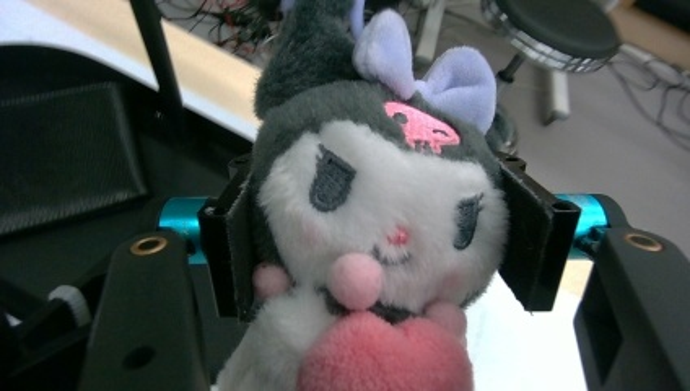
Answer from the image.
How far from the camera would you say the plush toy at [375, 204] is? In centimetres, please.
8 centimetres
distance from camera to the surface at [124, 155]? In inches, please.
9 inches
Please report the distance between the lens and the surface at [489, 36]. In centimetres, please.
162 centimetres
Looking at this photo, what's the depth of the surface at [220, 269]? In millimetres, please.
80 millimetres
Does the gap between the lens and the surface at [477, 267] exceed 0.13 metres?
nope
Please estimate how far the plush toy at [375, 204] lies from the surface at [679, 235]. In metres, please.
1.67 metres
